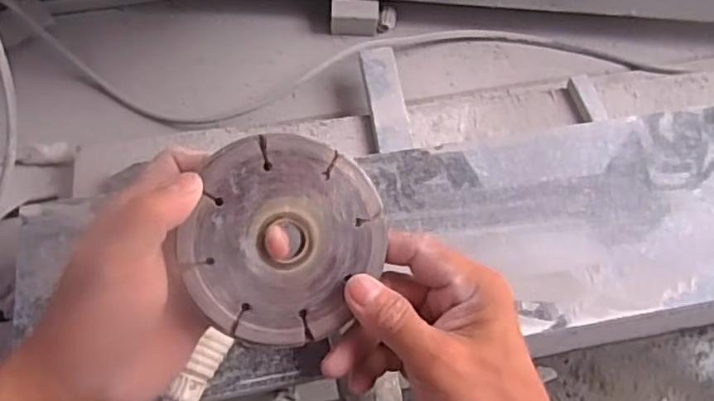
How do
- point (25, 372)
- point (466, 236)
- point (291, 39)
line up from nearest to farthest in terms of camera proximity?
point (25, 372) < point (466, 236) < point (291, 39)

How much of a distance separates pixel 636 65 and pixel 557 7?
0.149 metres

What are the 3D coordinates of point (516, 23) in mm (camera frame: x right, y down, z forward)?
(213, -236, 840)

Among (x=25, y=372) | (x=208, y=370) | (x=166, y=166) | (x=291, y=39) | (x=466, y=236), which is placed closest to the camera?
(x=25, y=372)

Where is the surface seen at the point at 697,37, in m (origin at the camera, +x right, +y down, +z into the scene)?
(0.448, -0.214, 0.828)

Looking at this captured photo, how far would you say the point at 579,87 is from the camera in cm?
77.4

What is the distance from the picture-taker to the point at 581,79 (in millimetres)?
782

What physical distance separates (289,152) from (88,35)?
24.90 inches

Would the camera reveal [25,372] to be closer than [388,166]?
Yes

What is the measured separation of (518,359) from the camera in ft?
1.006

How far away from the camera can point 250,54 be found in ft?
2.688

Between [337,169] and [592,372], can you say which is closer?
[337,169]

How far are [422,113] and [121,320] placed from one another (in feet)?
1.788

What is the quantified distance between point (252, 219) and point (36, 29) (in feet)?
1.996

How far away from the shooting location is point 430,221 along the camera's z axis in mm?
647

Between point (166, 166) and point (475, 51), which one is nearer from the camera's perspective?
point (166, 166)

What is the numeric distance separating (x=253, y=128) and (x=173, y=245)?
45.9cm

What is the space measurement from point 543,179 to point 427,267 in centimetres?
39.1

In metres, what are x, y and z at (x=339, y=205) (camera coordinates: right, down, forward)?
(-0.009, 0.002, 0.318)

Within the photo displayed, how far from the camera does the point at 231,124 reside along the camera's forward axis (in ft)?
2.484

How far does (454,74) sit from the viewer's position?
0.829 meters

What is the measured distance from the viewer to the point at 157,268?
28.5cm

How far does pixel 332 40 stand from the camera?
84.4 cm
